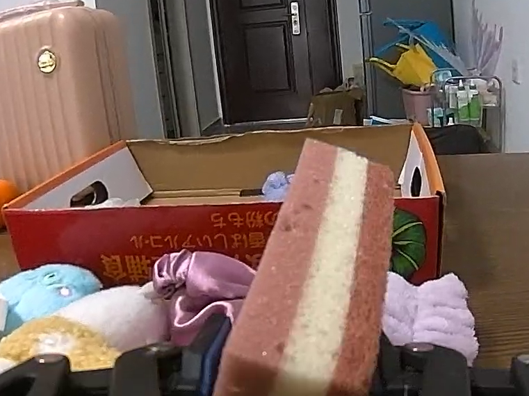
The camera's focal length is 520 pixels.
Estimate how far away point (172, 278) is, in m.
0.266
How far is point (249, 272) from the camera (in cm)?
27.1
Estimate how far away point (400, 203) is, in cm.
31.1
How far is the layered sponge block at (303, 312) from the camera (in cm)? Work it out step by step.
Real span ≈ 2.8 cm
Opposite edges: (245, 298), (379, 332)
Apparent span = √((379 − 245)² + (332 − 298)²) = 138 px
Depth = focal length × real span / apparent span = 520 × 2.8 / 138 = 10.6 cm
